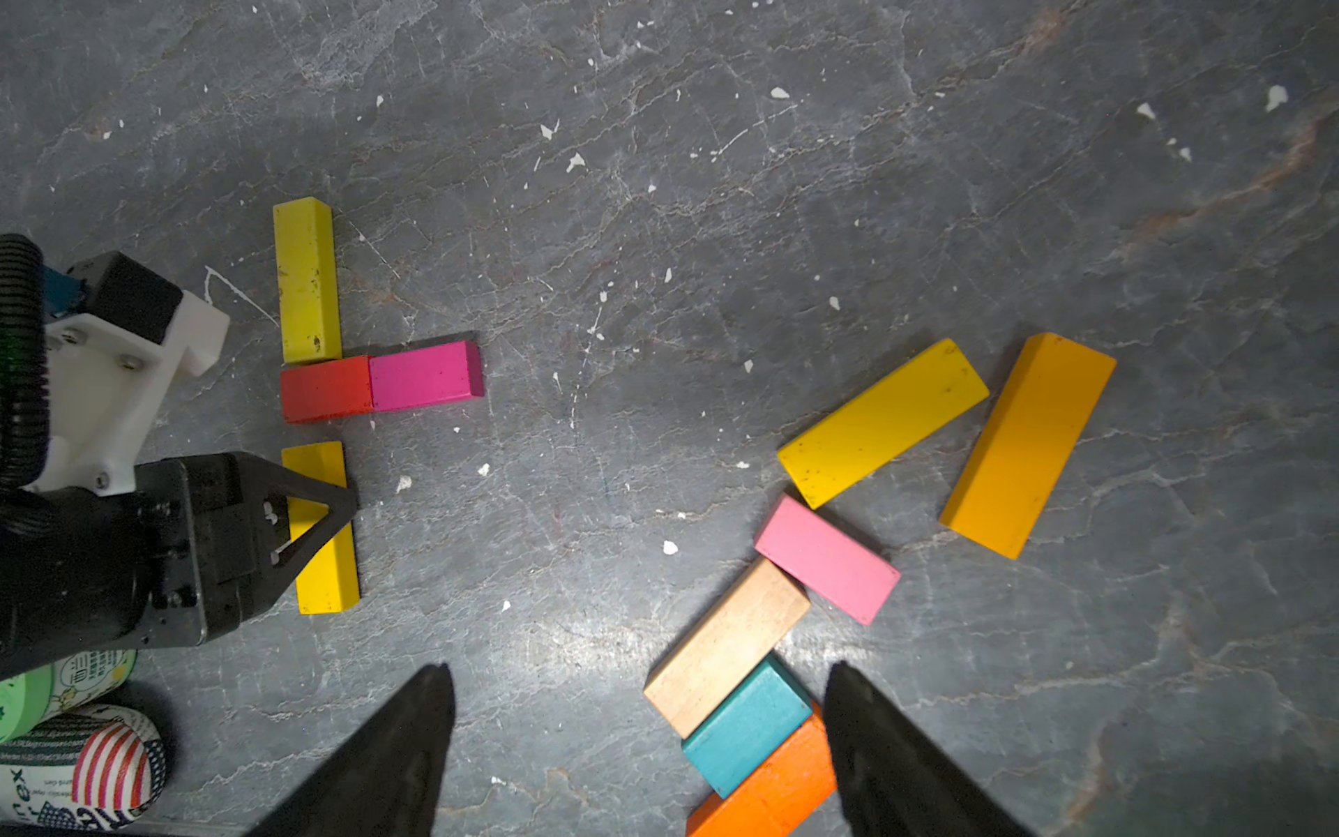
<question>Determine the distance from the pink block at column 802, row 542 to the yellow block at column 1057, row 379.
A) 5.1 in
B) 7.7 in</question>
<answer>A</answer>
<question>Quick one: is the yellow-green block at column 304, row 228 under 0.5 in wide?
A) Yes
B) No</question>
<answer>B</answer>
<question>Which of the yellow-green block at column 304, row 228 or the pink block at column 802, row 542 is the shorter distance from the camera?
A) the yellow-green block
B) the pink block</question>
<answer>B</answer>
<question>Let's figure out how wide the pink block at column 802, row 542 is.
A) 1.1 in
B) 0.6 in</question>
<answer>A</answer>
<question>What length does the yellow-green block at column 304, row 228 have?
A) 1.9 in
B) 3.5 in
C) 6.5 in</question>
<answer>B</answer>
